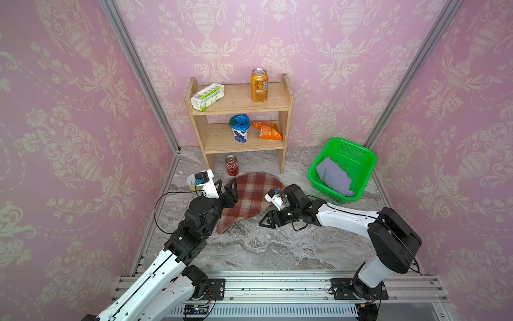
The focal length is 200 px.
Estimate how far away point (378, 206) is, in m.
0.976
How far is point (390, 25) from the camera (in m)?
0.755
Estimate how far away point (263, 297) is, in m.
0.746
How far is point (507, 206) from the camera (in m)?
0.557
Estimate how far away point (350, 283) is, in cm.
75.2
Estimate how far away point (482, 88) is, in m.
0.620
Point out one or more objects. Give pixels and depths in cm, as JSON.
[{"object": "lavender skirt", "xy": [333, 176], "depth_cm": 99.6}, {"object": "black power connector", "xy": [365, 311], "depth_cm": 74.2}, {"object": "wooden two-tier shelf", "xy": [214, 139], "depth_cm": 97.3}, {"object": "small black circuit board", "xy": [189, 309], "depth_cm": 74.3}, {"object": "orange drink can", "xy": [260, 85], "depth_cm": 72.4}, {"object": "white green tissue box", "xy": [207, 96], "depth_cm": 74.7}]
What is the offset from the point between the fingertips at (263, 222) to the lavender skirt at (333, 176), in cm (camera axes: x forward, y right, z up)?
17.1, 35.6, 18.5
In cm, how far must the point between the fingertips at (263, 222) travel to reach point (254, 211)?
10.7
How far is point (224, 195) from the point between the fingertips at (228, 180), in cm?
11.6
